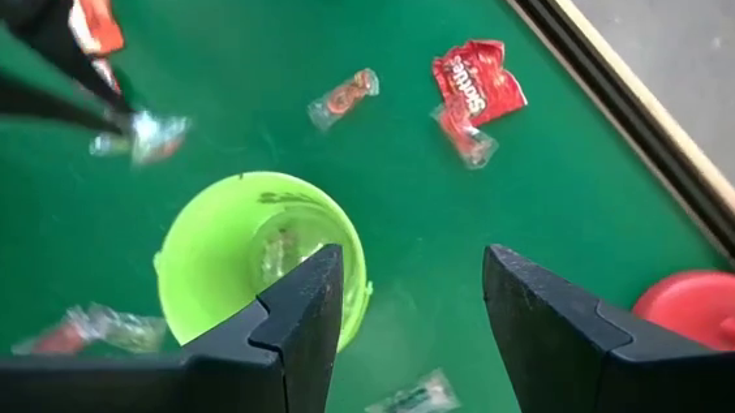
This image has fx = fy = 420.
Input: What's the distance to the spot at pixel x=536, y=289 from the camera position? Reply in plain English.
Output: The spot at pixel x=536, y=289 sits 0.078 metres from the camera.
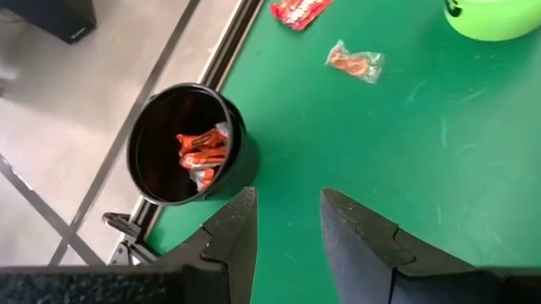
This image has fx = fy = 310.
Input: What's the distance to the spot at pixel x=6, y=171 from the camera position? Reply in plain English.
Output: The spot at pixel x=6, y=171 sits 2.018 metres from the camera.
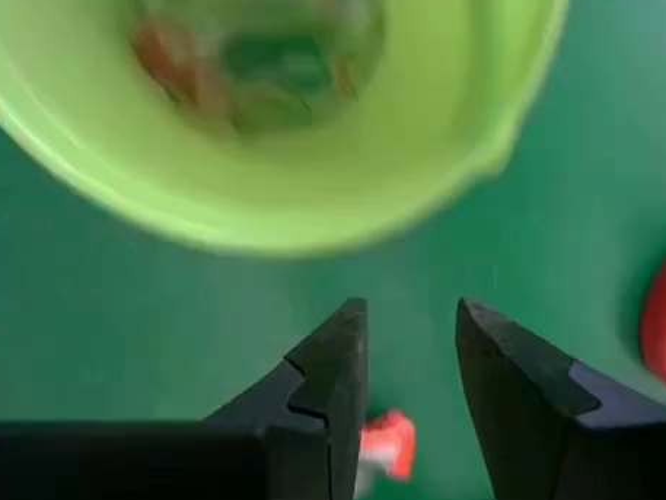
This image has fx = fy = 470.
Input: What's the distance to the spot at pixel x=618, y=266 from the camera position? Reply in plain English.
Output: The spot at pixel x=618, y=266 sits 0.288 metres from the camera.
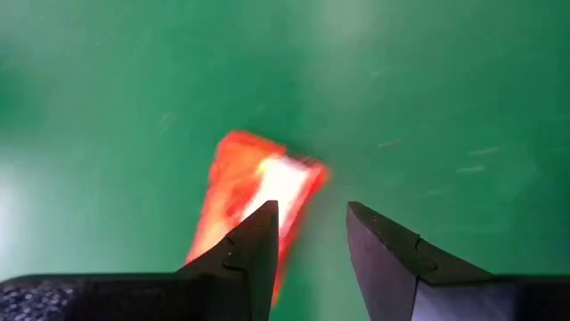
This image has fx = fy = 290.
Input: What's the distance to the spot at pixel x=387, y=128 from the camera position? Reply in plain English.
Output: The spot at pixel x=387, y=128 sits 0.147 metres from the camera.
